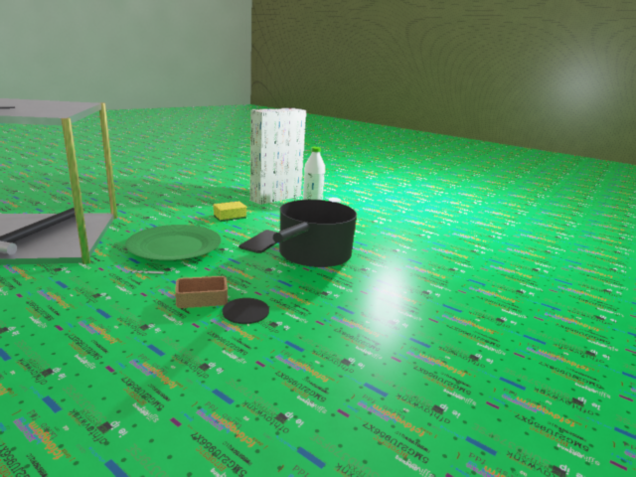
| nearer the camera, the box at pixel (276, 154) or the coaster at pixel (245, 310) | The coaster. |
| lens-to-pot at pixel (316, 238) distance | 104.0 centimeters. |
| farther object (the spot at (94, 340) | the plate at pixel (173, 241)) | The plate at pixel (173, 241). |
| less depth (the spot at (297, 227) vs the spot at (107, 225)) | The spot at (297, 227). |
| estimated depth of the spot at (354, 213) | 114.2 centimeters. |
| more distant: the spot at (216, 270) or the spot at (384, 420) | The spot at (216, 270). |
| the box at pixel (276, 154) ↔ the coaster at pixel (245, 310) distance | 75.2 centimeters. |
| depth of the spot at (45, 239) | 107.2 centimeters. |
